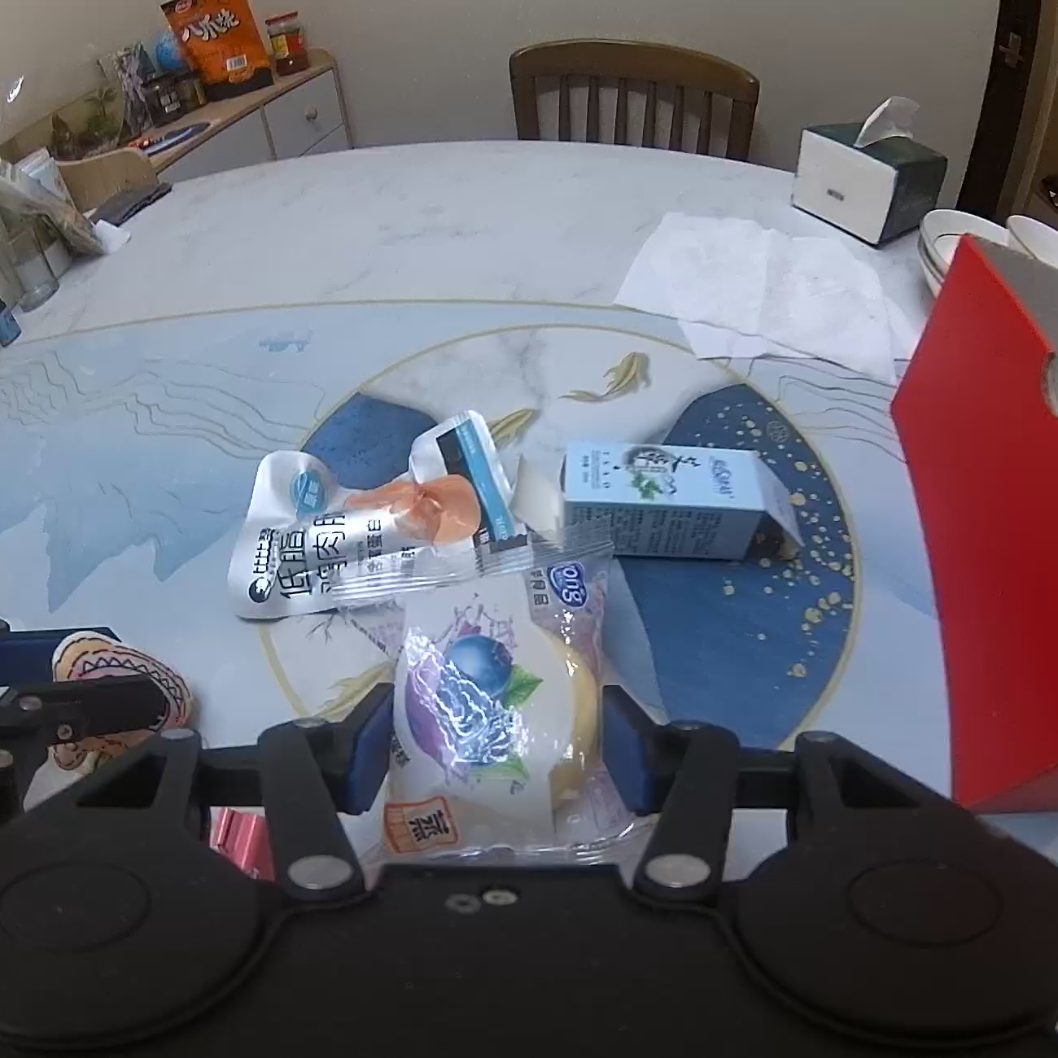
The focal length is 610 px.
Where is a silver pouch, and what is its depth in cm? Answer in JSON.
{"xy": [320, 554], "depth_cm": 21.8}
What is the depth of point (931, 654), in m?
0.189
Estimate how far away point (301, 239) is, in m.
0.399
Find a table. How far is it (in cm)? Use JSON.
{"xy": [188, 269], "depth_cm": 40.0}
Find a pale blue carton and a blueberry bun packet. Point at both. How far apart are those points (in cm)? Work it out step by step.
Pale blue carton: at (666, 508), depth ≈ 19.6 cm
Blueberry bun packet: at (490, 708), depth ≈ 13.0 cm
Gap across the image ≈ 7.5 cm
Depth gap = 19.6 - 13.0 = 6.6 cm
Total distance = √(gap across the image² + depth gap²) = √(7.5² + 6.6²) = 10.0 cm
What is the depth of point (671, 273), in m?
0.329
